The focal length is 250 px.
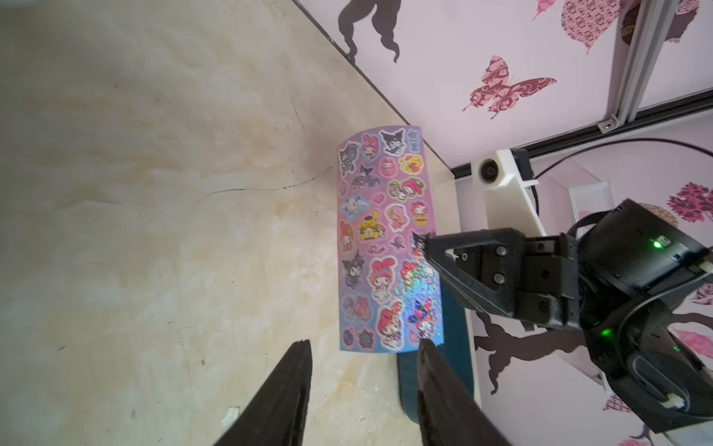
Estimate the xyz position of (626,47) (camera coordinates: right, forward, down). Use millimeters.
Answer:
(520, 482, -302)

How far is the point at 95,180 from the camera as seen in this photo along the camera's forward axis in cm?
15.4

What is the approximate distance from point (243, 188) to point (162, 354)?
0.130 metres

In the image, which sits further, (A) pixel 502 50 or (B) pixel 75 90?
(A) pixel 502 50

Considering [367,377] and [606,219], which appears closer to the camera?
[606,219]

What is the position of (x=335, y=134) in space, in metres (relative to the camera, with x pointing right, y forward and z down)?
(-0.034, 0.358, -0.107)

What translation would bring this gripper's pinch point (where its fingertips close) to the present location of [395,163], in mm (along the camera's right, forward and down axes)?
(30, 109, -89)

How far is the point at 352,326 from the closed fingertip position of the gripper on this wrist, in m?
0.089

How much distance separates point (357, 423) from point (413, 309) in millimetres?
210

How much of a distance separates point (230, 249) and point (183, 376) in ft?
0.289

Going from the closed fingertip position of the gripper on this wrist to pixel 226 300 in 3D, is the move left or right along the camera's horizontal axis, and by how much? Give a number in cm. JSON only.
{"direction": "left", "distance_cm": 10.9}

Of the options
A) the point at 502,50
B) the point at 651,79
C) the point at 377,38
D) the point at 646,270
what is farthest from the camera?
the point at 651,79

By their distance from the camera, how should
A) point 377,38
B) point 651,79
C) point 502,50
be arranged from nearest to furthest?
point 377,38
point 502,50
point 651,79

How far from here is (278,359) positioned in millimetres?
231

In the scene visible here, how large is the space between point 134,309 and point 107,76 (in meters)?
0.147

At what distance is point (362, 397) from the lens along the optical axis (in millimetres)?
310

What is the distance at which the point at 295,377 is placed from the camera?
77mm

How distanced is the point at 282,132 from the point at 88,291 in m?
0.201

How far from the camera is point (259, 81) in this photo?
10.54 inches

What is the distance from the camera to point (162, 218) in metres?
0.178

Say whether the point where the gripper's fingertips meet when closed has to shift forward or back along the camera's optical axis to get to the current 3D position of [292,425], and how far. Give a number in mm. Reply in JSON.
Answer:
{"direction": "back", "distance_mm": 18}

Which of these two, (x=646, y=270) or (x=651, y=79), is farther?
(x=651, y=79)

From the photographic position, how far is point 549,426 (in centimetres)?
62.0

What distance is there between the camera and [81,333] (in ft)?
0.462

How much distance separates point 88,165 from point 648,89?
958 mm

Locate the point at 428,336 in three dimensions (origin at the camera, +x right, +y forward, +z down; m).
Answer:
(0.050, 0.179, 0.082)

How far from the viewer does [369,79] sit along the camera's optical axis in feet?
1.693
